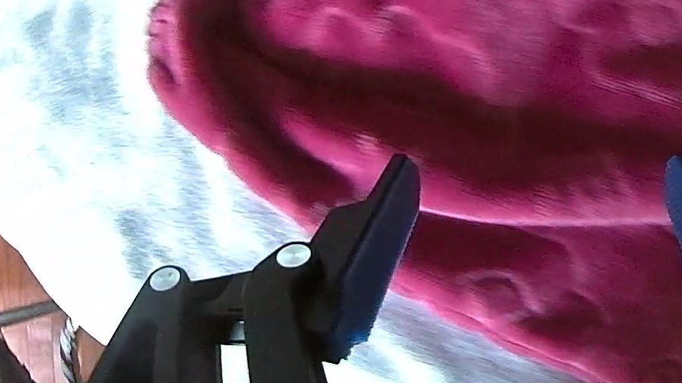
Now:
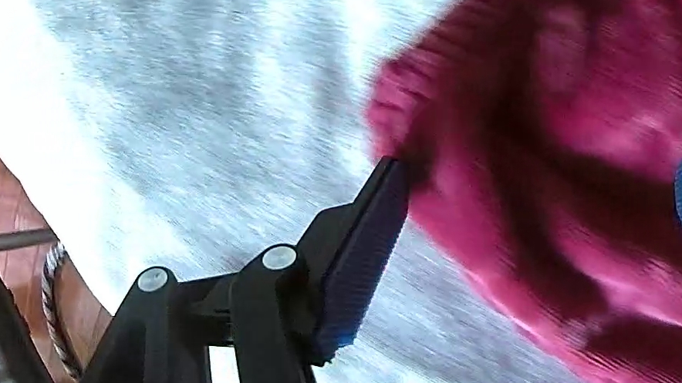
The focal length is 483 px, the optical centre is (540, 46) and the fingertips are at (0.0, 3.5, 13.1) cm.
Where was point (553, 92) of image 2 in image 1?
[253, 0]
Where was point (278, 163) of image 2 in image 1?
[140, 130]
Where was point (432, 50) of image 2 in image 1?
out of view
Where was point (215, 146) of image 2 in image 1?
[101, 127]
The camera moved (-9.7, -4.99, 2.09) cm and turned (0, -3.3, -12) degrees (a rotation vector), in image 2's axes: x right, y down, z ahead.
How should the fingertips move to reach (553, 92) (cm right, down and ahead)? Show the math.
Match in image 1: (253, 0)
Lens distortion: too large to triangulate
Estimated depth ≈ 15.8 cm
Right of the camera = (x - centre x) · depth / focal length = (553 - 540) · 15.8 / 483 = 0.4 cm
Down from the camera = (y - centre y) · depth / focal length = (92 - 46) · 15.8 / 483 = 1.5 cm
Offset = (right, down, depth) - fingertips = (0.4, 1.5, 15.8) - (0.0, 3.5, 13.1) = (0.4, -2.0, 2.7) cm
Between the fingers? no
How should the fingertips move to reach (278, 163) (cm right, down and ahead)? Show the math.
Match in image 1: (140, 130)
Lens distortion: too large to triangulate
Estimated depth ≈ 18.3 cm
Right of the camera ≈ -11.4 cm
Down from the camera ≈ 5.1 cm
Offset = (right, down, depth) - fingertips = (-11.4, 5.1, 18.3) - (0.0, 3.5, 13.1) = (-11.4, 1.6, 5.2) cm
Between the fingers? no
